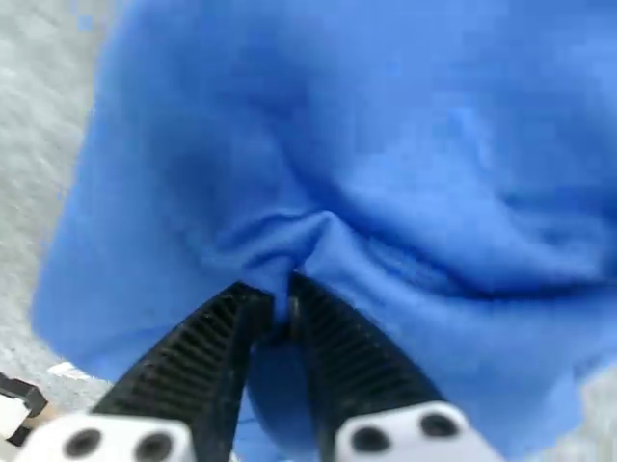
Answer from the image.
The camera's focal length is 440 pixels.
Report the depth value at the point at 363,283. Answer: 12.3 cm
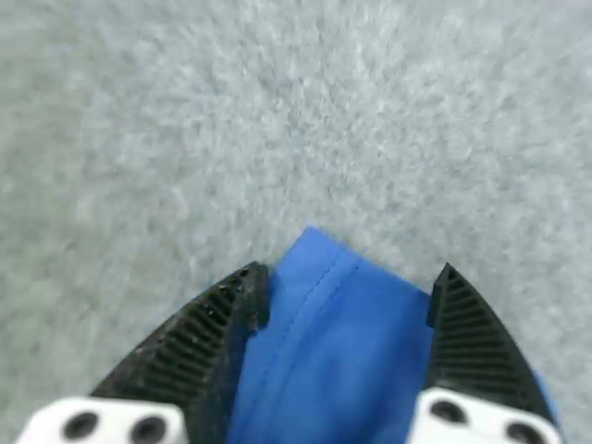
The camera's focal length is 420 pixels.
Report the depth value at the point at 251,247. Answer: 14.8 cm
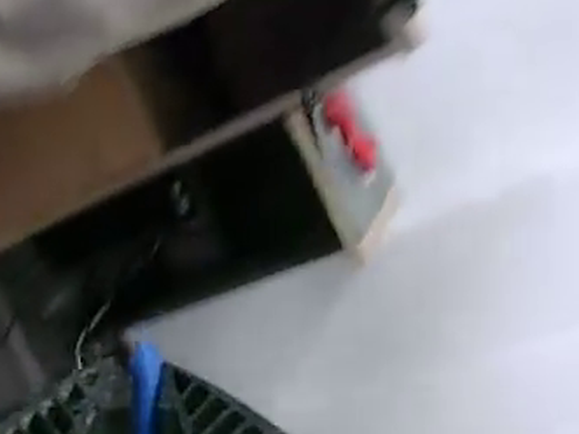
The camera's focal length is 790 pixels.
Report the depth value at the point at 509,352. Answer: 106.2 cm
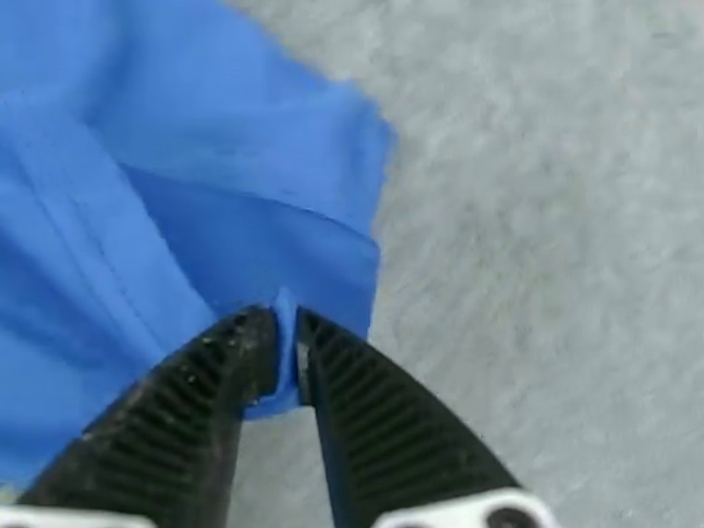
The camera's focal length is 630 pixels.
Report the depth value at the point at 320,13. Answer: 27.9 cm
